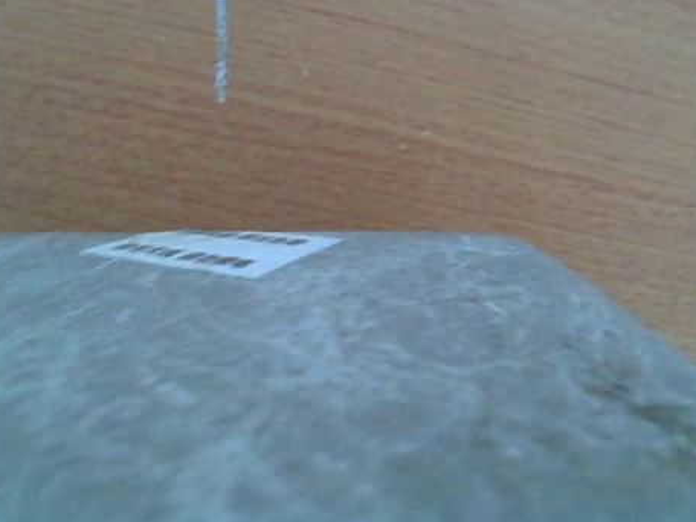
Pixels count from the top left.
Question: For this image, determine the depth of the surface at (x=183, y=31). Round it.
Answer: roughly 10 cm

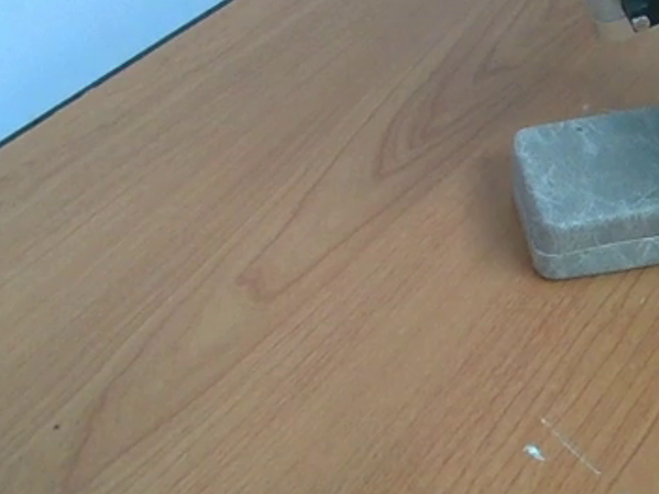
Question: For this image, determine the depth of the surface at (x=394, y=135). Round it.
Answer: roughly 39 cm

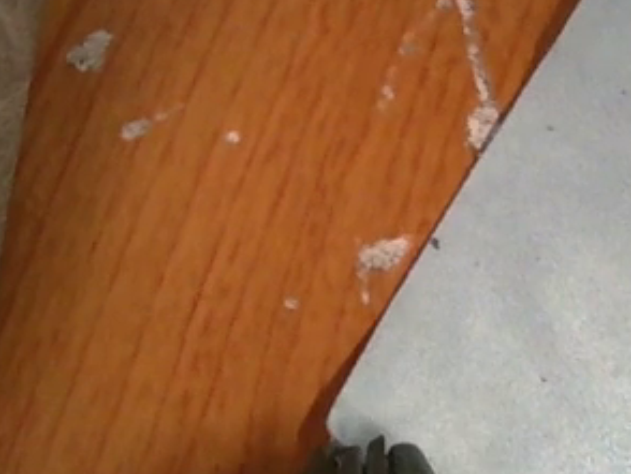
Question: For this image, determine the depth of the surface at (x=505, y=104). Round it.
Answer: roughly 11 cm

